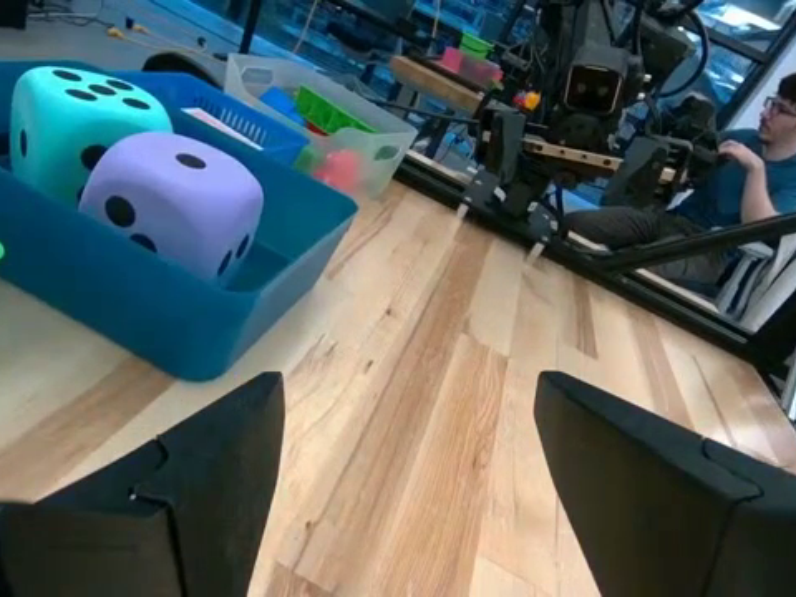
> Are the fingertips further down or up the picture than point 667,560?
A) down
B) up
B
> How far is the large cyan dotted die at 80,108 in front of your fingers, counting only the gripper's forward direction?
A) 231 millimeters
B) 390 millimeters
A
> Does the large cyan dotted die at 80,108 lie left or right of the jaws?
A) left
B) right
A
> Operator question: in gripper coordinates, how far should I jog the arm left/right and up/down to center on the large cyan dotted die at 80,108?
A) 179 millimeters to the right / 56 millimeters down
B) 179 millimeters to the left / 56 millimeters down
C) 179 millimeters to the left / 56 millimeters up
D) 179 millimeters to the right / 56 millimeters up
C
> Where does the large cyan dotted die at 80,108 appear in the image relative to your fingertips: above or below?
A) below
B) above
B
